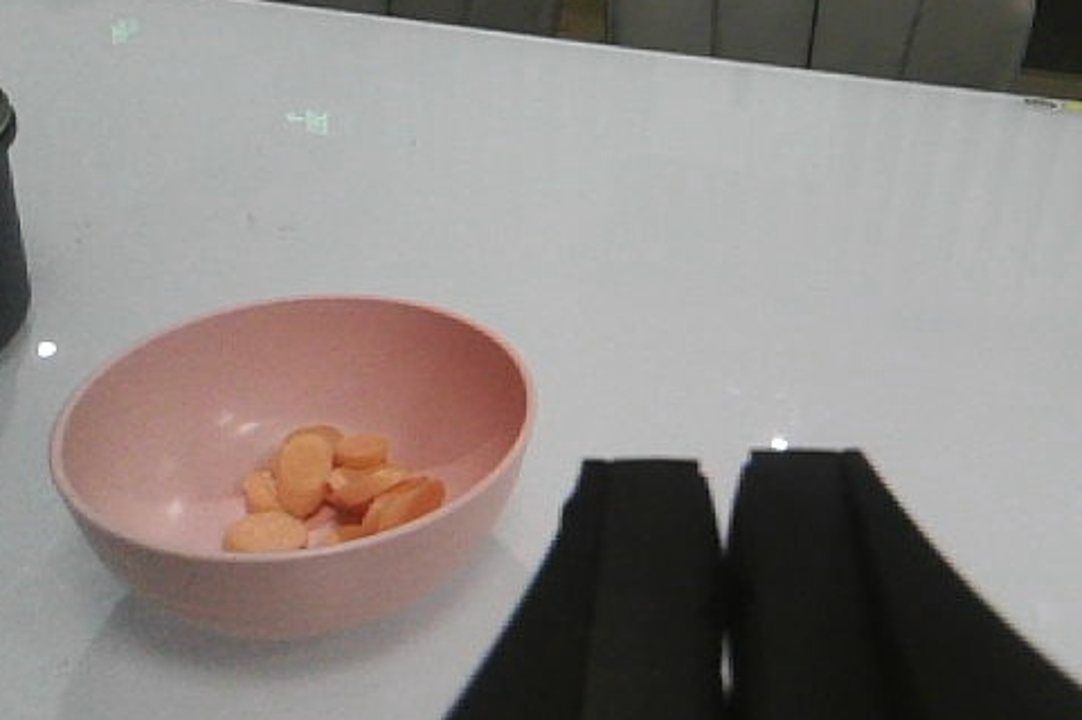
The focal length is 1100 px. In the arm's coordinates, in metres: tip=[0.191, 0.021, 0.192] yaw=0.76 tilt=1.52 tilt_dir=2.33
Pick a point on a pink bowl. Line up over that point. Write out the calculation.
Pink bowl: pixel (156, 442)
Where the gripper would land: (726, 539)
Gap right in the picture ≈ -0.167 m
Gap up in the picture ≈ 0.196 m
Picture right, in the arm's axes = (cos(yaw), sin(yaw)) = (cos(0.76), sin(0.76)) = (0.725, 0.689)
Picture up, in the arm's axes = (-sin(yaw), cos(yaw)) = (-0.689, 0.725)
Move = gap right × picture right + gap up × picture up = -0.167 × (0.725, 0.689) + 0.196 × (-0.689, 0.725) = (-0.256, 0.027) m
New position = tip + move = (0.191, 0.021) + (-0.256, 0.027) = (-0.065, 0.048) m
Distance to move = √((-0.256)² + 0.027²) = 0.257 m
Lined up to begin with (within 0.02 m)? 0.257 ≥ 0.02, so no
